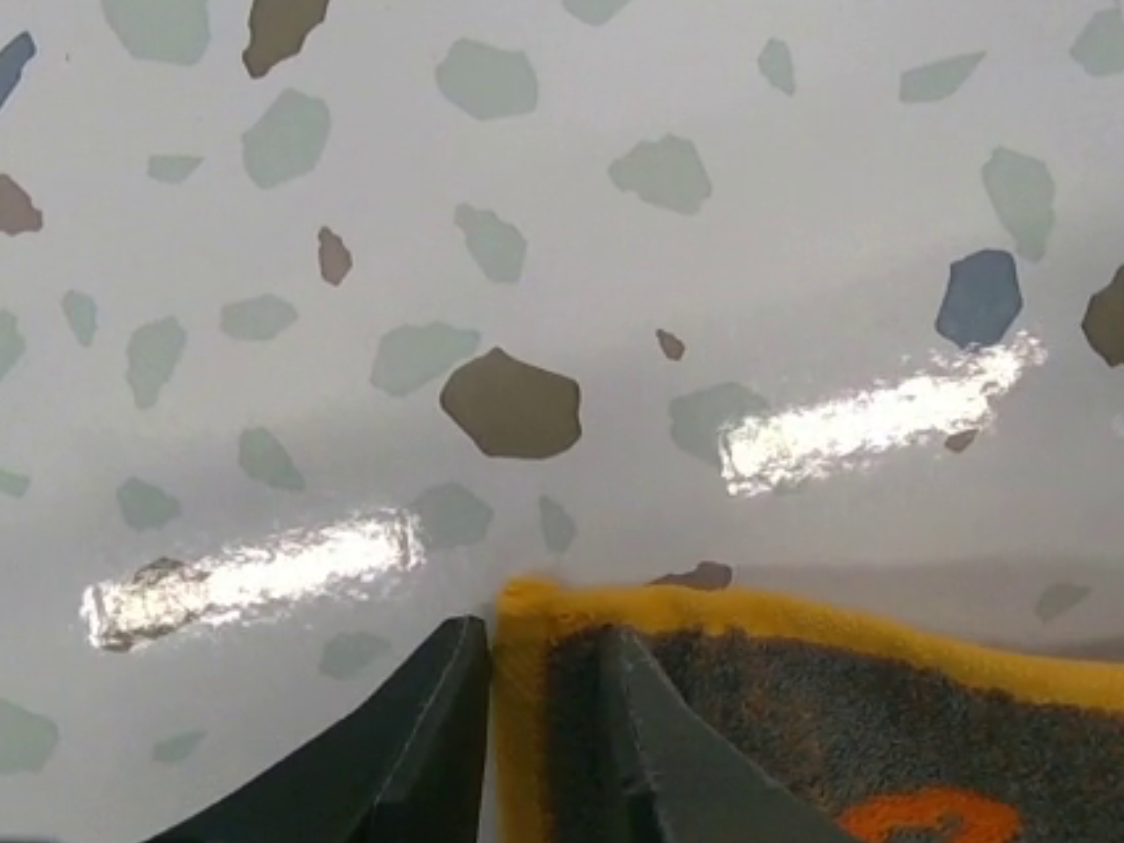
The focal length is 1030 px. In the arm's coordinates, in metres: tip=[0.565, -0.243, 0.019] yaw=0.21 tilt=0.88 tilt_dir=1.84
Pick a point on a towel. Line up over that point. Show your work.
Towel: pixel (956, 754)
Spot straight below the gripper: (541, 642)
Offset right in the image ≈ 0.059 m
Offset up in the image ≈ -0.016 m
Image right, in the arm's axes = (cos(yaw), sin(yaw)) = (cos(0.21), sin(0.21)) = (0.978, 0.208)
Image up, in the arm's axes = (-sin(yaw), cos(yaw)) = (-0.208, 0.978)
Move = offset right * image right + offset up * image up = 0.059 * (0.978, 0.208) + (-0.016) * (-0.208, 0.978) = (0.061, -0.003) m
Target = tip + move = (0.565, -0.243) + (0.061, -0.003) = (0.626, -0.246) m
Length of the move = sqrt(0.061^2 + (-0.003)^2) = 0.061 m
Lined up before the move (within 0.02 m)? 0.061 >= 0.02, so no
